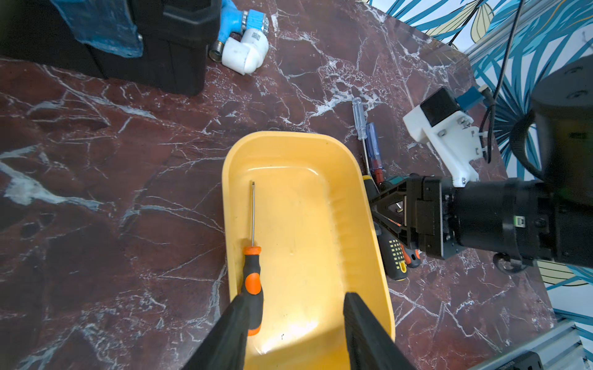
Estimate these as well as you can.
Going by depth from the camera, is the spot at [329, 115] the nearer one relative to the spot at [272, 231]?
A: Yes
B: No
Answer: B
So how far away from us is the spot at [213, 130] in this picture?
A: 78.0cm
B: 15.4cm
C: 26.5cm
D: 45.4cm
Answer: C
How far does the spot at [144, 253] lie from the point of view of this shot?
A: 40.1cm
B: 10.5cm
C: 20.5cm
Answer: C
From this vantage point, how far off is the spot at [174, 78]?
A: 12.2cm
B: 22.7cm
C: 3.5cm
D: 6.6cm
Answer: B
